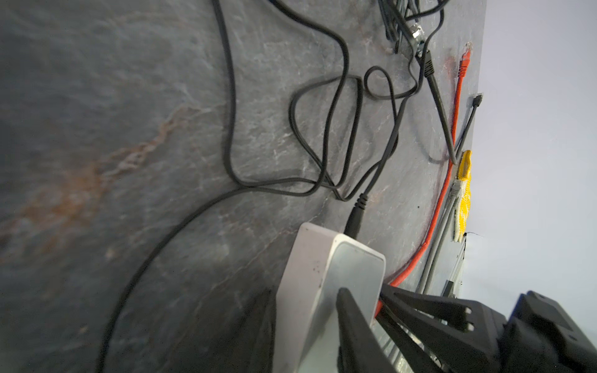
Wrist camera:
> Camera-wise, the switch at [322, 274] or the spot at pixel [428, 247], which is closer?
switch at [322, 274]
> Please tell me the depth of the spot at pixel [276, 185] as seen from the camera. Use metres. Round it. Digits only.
0.09
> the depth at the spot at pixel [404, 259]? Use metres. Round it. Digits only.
0.24
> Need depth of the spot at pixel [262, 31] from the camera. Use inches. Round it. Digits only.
3
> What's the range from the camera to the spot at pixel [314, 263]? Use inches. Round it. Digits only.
4
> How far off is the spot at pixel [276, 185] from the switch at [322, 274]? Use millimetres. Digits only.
41
